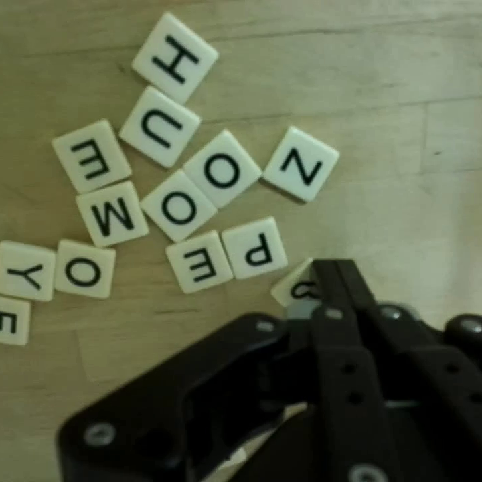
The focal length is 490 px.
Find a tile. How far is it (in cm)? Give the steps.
Position in the image: (159, 128)
Opposite edges: (132, 110), (186, 144)
Size in the image = √((186 − 132)² + (144 − 110)²) = 64 px
Physical size ≈ 1.9 cm
Distance from the camera = focal length × physical size ÷ size in the image = 490 × 1.9 ÷ 64 = 14.5 cm
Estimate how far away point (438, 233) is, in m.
0.171
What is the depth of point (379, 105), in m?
0.154
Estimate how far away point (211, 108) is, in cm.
15.2
